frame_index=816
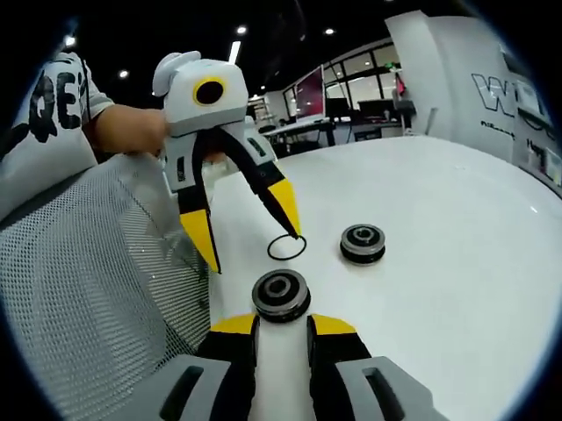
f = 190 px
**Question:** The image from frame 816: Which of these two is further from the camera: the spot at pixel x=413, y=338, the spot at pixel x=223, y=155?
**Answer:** the spot at pixel x=223, y=155

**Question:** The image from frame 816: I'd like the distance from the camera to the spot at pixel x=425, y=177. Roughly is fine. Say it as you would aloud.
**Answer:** two hundred eighty-two millimetres

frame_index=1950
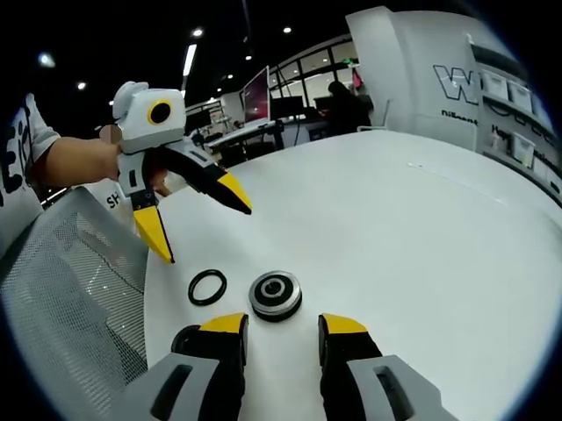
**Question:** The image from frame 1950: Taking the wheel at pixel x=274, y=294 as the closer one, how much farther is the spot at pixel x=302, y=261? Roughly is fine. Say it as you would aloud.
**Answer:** fifty-one millimetres

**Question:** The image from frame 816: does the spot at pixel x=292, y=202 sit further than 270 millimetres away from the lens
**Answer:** no

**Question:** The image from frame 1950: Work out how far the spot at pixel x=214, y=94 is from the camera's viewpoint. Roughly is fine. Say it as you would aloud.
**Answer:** three thousand seven hundred twenty-three millimetres

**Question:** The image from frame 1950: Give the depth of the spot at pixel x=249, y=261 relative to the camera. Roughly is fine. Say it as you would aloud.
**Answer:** two hundred one millimetres

